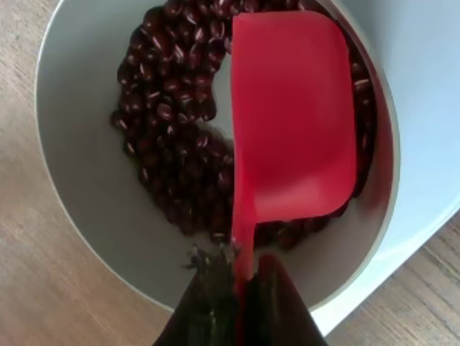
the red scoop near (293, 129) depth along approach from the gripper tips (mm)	29
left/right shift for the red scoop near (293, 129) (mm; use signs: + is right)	+11
